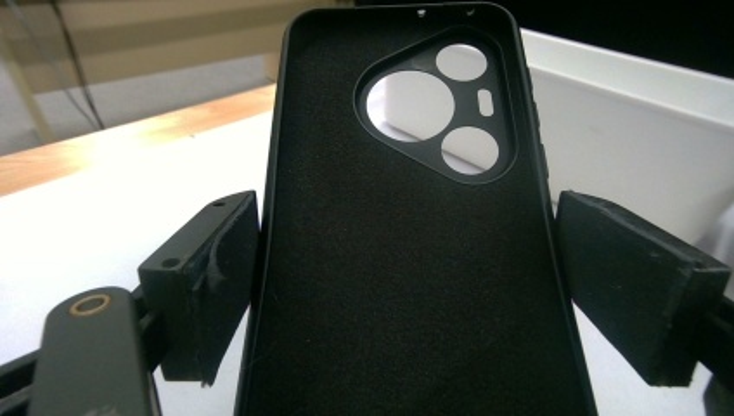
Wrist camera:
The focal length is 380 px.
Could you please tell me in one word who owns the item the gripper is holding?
Unknown
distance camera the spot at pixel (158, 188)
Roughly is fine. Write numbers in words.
Two hundred seventy-two millimetres
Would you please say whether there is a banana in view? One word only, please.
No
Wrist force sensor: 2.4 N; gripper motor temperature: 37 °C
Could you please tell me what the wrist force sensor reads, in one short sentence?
The wrist force sensor reads 2.4 N.
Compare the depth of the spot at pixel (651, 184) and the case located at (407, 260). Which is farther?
The spot at pixel (651, 184)
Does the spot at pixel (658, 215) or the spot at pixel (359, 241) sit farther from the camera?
The spot at pixel (658, 215)
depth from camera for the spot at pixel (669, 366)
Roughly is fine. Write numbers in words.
Sixty-six millimetres
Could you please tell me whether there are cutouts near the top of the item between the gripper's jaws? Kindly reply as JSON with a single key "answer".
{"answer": "yes"}
